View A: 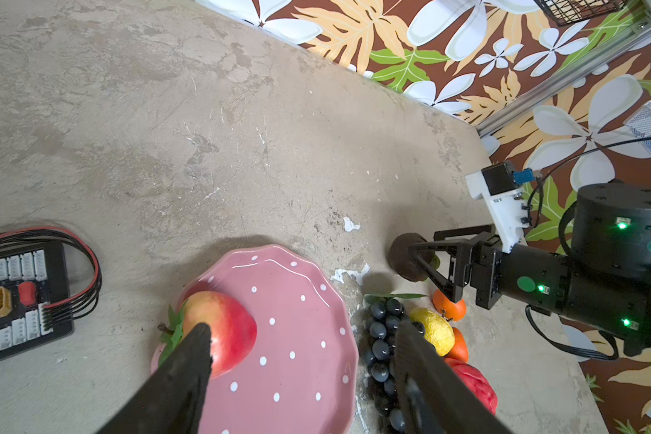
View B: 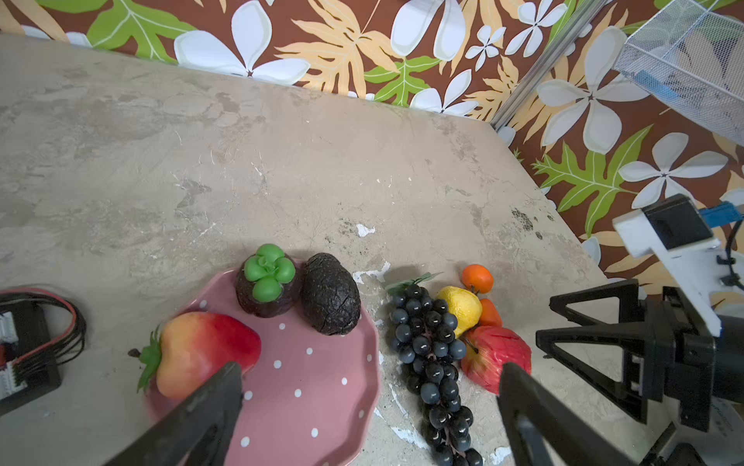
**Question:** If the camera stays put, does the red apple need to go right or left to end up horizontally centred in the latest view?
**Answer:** right

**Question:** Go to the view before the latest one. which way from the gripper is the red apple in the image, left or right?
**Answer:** left

